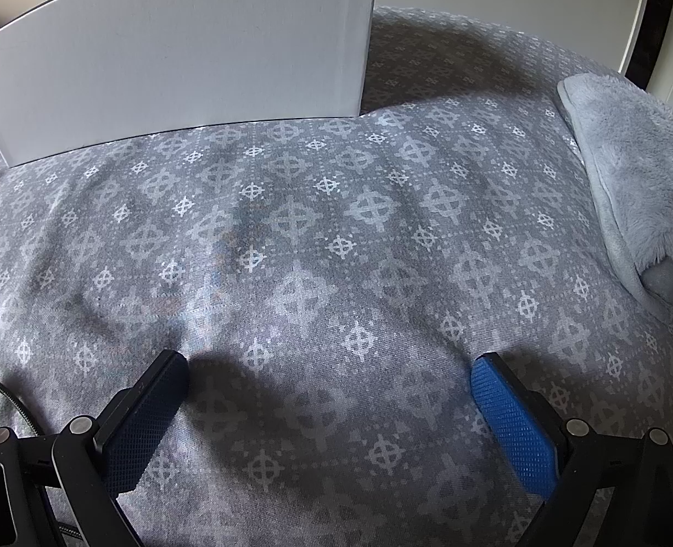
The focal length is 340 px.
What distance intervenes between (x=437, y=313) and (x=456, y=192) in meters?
0.068

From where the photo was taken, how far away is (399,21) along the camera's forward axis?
0.329 m

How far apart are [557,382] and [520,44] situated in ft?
1.527

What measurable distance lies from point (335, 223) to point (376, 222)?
1.7 centimetres

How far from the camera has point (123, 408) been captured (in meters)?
0.070

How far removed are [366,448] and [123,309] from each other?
0.105m

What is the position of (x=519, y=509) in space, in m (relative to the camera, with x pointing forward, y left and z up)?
(0.078, -0.060, -0.077)

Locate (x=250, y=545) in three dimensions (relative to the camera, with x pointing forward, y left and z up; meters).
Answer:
(0.072, 0.024, -0.079)

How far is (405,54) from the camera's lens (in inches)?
10.27

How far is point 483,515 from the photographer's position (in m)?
0.078

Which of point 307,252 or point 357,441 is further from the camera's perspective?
point 307,252

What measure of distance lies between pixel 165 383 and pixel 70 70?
19.3cm

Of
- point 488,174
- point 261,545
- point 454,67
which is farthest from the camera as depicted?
point 454,67

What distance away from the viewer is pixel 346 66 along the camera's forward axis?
0.169 m

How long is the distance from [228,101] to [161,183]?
0.066m

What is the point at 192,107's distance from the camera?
6.92 inches

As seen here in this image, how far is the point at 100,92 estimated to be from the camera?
148mm

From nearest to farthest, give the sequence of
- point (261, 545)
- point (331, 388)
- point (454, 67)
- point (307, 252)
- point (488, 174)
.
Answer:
point (261, 545), point (331, 388), point (307, 252), point (488, 174), point (454, 67)

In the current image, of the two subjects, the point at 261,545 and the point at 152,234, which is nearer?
the point at 261,545

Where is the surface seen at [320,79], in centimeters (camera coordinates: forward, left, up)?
(17.5, 0.8, 11.3)

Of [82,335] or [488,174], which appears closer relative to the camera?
[82,335]

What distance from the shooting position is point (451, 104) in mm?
210

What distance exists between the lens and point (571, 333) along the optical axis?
0.116 metres
